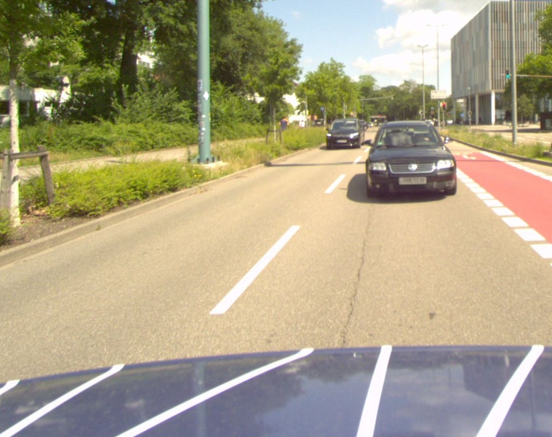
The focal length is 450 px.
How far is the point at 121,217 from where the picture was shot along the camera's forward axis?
8876 millimetres

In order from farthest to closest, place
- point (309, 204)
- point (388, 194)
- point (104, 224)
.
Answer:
point (309, 204) > point (104, 224) > point (388, 194)

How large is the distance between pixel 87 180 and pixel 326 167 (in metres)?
8.07

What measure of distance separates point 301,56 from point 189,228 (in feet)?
114

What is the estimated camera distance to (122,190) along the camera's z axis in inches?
361

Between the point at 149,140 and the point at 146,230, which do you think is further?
the point at 149,140

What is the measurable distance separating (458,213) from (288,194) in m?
4.29

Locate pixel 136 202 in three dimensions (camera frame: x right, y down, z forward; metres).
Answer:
(-2.45, -0.39, 9.39)

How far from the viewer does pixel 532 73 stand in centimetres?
4487

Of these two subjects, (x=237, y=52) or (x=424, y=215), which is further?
(x=237, y=52)

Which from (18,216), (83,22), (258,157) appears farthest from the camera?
(83,22)

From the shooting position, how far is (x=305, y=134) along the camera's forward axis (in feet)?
80.3

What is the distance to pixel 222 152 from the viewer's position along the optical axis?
1544 centimetres

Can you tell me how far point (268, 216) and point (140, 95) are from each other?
19.3 metres

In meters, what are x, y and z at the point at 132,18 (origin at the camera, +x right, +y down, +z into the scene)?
(-6.95, -9.94, 23.18)

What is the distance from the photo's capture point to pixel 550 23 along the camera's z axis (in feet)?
153

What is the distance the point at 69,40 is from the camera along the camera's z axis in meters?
7.47

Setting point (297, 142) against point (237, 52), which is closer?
point (297, 142)

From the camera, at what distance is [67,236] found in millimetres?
7648

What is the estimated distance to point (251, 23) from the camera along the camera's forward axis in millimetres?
35803

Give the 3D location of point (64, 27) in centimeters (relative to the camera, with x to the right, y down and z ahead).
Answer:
(-315, -295, 742)

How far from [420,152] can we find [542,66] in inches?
1753

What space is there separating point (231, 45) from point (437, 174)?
944 inches
